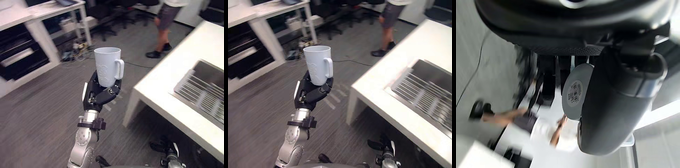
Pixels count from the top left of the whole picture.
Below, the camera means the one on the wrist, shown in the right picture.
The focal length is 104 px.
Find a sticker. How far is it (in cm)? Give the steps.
Pixel: (575, 92)
Endpoints: (571, 106), (577, 80)
Span in the image = √((577 − 571)² + (106 − 80)²) = 27 px
True span ≈ 2.7 cm
Distance = focal length × true span / span in the image = 104 × 2.7 / 27 = 10.4 cm
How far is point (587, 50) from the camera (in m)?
0.064
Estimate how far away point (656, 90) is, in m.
0.044
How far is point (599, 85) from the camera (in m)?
0.051
